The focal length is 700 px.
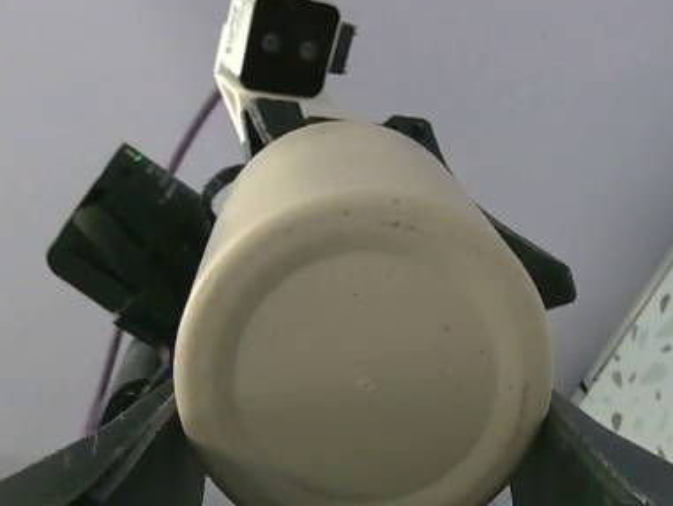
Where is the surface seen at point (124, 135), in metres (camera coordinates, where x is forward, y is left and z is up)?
(0.628, 0.186, 0.103)

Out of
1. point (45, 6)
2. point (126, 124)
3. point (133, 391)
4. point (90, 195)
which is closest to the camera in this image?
point (90, 195)

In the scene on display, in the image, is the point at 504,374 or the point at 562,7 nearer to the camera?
the point at 504,374

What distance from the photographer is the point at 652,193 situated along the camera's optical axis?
0.67 m

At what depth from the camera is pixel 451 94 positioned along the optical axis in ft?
2.05

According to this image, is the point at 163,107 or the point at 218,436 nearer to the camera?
the point at 218,436

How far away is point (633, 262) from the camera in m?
0.70

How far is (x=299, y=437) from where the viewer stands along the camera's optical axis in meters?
0.11

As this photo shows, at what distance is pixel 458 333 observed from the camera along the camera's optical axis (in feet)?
0.34

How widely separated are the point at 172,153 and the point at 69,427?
13.21 inches

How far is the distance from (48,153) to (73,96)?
0.06 m

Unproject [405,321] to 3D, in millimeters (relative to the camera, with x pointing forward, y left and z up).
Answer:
(105, -10, -10)

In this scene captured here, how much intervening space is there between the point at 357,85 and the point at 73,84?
0.24 m

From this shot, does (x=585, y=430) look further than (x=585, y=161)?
No

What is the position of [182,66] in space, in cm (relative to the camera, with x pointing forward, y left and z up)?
(60.6, 13.0, 15.7)

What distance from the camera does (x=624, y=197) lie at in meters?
0.67

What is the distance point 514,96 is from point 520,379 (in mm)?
560

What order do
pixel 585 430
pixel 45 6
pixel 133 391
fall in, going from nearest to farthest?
1. pixel 585 430
2. pixel 133 391
3. pixel 45 6

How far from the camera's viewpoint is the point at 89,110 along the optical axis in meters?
0.62

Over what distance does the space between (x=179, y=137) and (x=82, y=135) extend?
84 mm

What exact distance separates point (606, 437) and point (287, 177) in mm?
65

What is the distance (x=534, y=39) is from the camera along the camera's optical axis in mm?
608

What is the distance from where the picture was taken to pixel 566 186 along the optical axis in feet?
2.18
